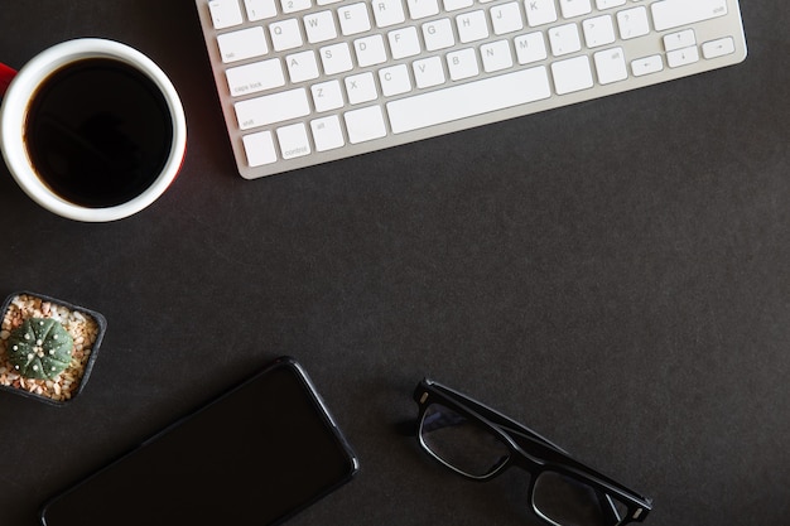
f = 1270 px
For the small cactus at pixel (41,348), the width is 34mm.
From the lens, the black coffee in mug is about 667mm away.
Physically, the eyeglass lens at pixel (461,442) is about 52mm in length.
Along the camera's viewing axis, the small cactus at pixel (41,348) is 666mm out.
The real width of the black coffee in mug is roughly 78mm.
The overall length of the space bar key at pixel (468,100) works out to 88mm.
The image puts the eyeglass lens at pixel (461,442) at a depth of 728mm.
